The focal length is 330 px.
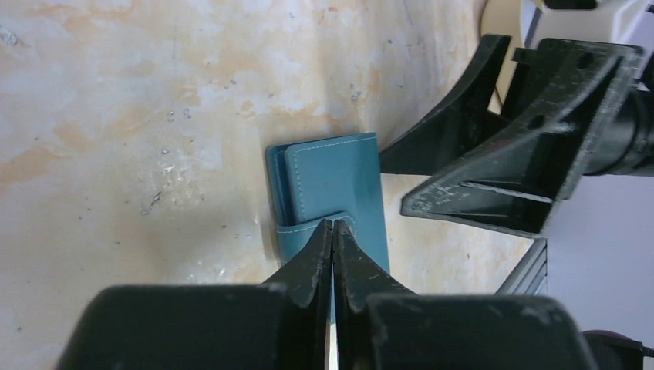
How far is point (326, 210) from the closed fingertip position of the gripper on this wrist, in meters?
0.04

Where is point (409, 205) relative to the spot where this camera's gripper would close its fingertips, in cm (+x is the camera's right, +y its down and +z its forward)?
(4.3, -0.8, 3.5)

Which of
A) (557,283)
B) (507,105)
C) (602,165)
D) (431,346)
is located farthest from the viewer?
(557,283)

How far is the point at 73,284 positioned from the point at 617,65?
237mm

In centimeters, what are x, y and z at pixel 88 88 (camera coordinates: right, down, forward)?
(-8.8, -3.5, 11.8)

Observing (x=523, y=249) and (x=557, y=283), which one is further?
(x=557, y=283)

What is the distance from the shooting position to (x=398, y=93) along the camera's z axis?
0.853 ft

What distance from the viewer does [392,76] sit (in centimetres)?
25.3

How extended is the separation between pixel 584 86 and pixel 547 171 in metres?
0.05

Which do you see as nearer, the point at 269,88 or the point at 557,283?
the point at 269,88

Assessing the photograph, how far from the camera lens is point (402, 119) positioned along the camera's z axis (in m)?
0.27

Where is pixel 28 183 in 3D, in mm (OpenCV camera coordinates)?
(-100, -1, 108)

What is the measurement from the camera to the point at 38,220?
11.0 centimetres

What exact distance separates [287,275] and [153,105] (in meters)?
0.10

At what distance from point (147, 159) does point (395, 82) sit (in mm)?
188

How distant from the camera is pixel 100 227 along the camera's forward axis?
12.2cm

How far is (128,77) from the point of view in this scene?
0.13 metres

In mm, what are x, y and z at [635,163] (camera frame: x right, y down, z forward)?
(186, -13, 202)

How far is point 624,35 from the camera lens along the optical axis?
7.06 inches

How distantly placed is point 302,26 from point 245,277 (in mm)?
141

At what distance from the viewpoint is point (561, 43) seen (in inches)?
7.07

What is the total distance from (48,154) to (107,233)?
3.4cm

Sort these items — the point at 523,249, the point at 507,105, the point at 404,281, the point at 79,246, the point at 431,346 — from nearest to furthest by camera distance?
1. the point at 431,346
2. the point at 79,246
3. the point at 507,105
4. the point at 404,281
5. the point at 523,249

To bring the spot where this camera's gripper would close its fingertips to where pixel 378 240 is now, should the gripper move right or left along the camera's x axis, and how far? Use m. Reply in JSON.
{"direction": "right", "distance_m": 0.029}

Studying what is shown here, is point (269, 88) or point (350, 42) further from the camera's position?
point (350, 42)

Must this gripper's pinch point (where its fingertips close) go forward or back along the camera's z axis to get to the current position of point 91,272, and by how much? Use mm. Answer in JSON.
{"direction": "back", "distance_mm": 28}

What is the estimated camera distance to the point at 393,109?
257 millimetres
